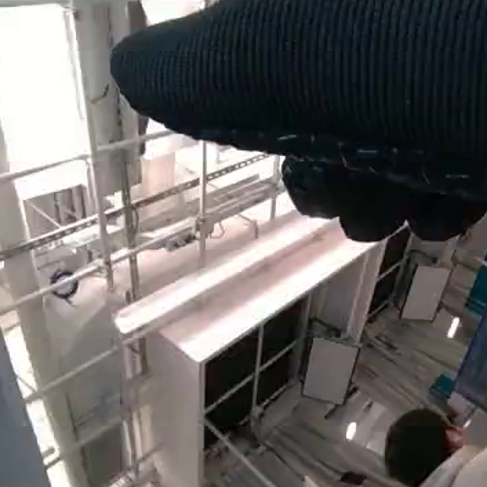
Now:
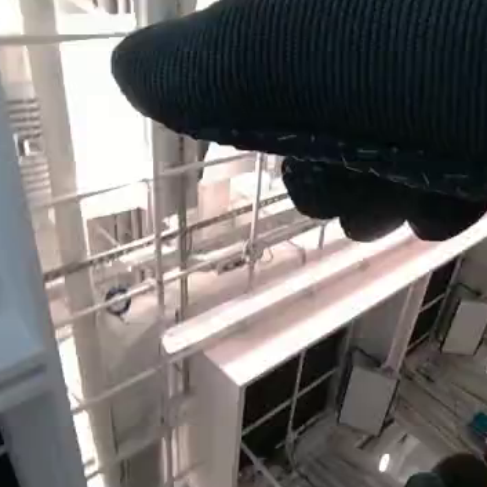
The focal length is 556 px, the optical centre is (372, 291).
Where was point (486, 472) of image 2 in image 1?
[442, 424]
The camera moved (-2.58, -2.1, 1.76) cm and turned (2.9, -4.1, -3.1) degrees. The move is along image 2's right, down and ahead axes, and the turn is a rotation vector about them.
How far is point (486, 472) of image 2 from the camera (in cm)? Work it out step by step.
Match in image 1: (442, 424)
Lens distortion: small
Corrected for the turn = (442, 424) rotated by (-2.9, 4.1, 3.1) degrees = (476, 461)
Disparity in y = 461 − 472 = -11 px
Pixels from centre = 461 − 291 = 170 px
Depth = (focal length × move down − pixels from centre × move ahead) ÷ disparity = (556 × (-2.1) − 170 × 1.76) ÷ (-11) = (-1167.6 − 299.2) ÷ (-11) = -1466.8 ÷ (-11) = 133.3 cm
